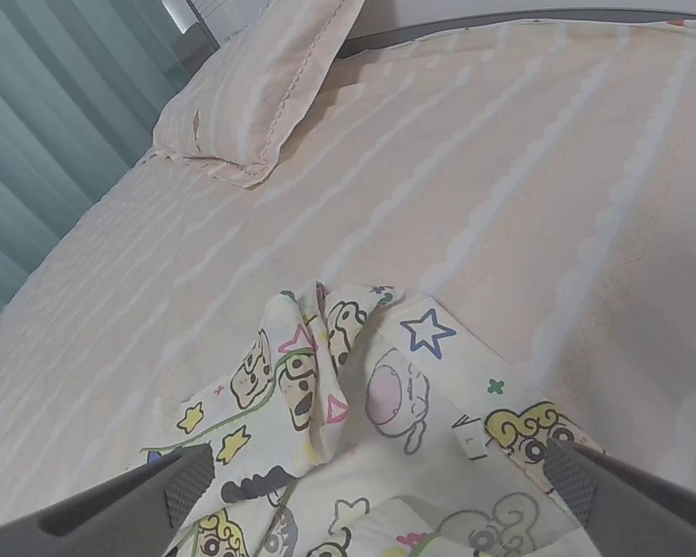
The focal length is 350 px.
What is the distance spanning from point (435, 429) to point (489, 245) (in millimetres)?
116

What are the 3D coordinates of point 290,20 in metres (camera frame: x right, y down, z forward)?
(-0.088, -0.374, 0.442)

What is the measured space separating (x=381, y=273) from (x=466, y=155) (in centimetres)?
13.1

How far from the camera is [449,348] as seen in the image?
17.1cm

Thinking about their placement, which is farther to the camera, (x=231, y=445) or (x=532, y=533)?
(x=231, y=445)

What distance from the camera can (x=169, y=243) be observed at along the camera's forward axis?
43.2 cm

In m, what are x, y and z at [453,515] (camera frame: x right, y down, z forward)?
(0.043, 0.099, 0.127)

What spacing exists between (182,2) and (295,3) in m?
1.016

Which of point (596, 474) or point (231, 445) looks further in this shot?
point (231, 445)

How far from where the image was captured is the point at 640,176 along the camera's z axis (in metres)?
0.184

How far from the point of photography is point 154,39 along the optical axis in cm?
121.0

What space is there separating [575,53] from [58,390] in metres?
0.717

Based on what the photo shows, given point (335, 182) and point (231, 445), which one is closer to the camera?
point (231, 445)

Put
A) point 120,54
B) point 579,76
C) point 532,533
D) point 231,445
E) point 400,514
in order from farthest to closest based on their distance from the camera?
point 120,54 > point 579,76 > point 231,445 > point 400,514 > point 532,533

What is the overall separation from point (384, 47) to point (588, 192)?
504 millimetres

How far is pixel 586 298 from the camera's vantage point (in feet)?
0.518

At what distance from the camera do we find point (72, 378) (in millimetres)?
345

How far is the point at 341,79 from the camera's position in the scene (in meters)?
0.531

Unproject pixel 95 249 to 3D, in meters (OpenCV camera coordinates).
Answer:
(-0.516, -0.058, 0.631)

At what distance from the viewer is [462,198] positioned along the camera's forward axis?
24.4cm

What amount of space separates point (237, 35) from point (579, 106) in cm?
87.0

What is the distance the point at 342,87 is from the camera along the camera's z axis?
50.5 cm

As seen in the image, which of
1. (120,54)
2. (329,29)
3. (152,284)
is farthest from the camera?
(120,54)
